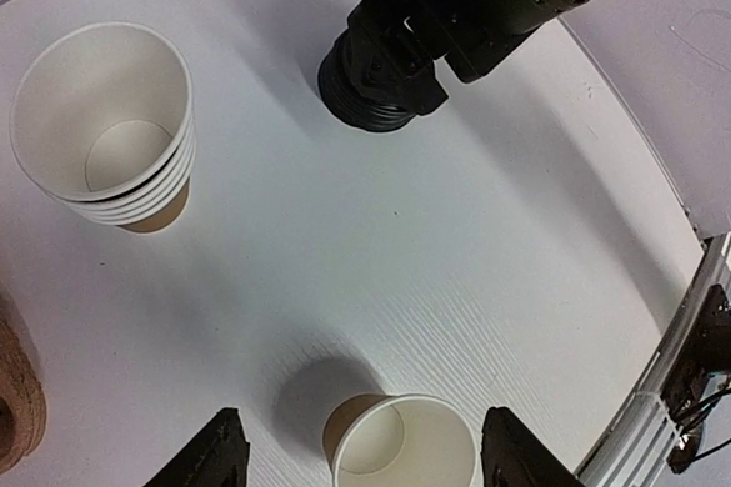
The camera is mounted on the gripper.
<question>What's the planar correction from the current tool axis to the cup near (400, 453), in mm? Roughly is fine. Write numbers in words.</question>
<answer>Twenty-five millimetres to the right / two hundred three millimetres down</answer>
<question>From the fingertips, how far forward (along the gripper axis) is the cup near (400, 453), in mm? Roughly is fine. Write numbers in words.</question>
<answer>One hundred twenty millimetres</answer>
